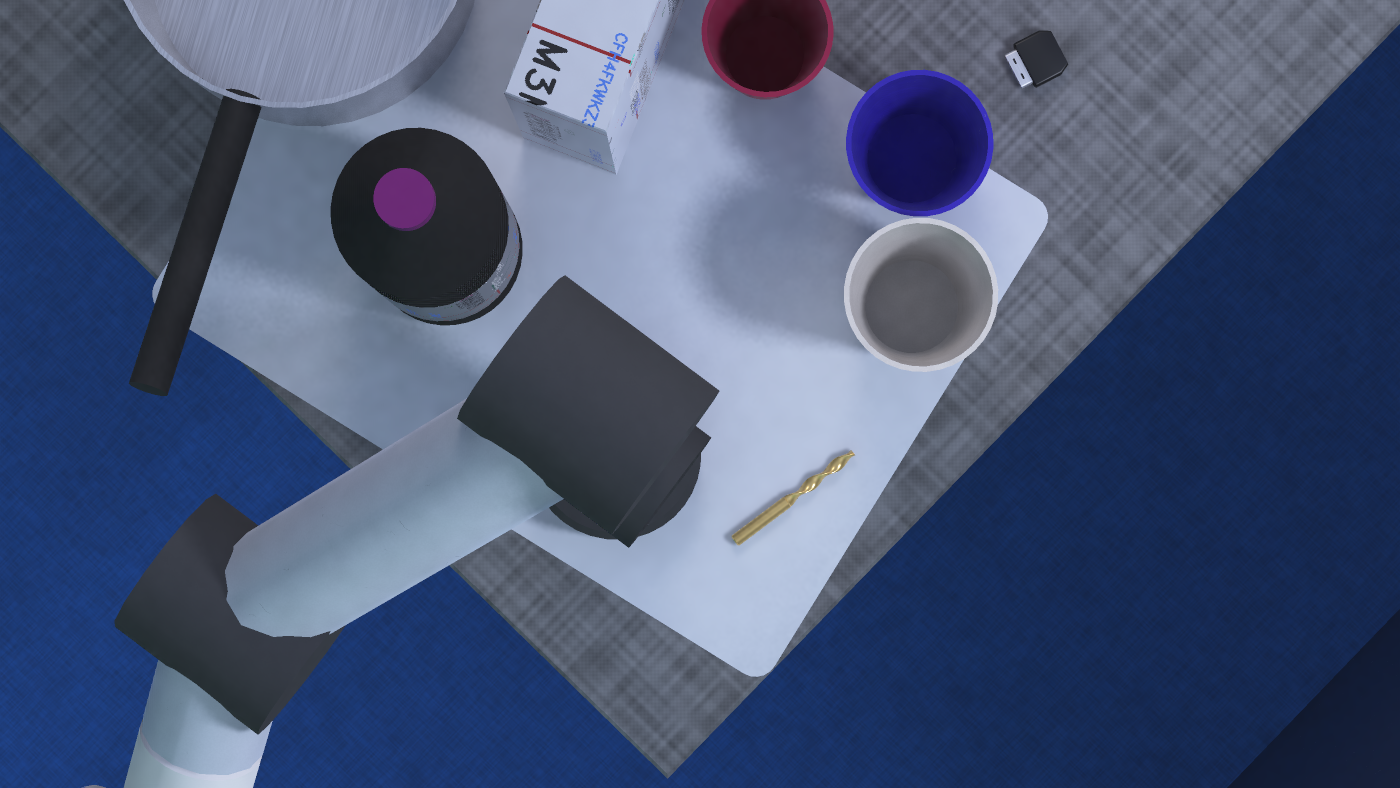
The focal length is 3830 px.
(1) Judging from the image, how far is the cup @ (919, 143) from the plug @ (1036, 59)? Tell me briefly.
Solution: Looks like 0.08 metres.
(2) Please report the distance between the lens and the surface at (941, 253). Tell me briefly.
Solution: Looks like 2.16 metres.
(3) I need to know: is the plug @ (1036, 59) over 4 metres from the camera?
Solution: No.
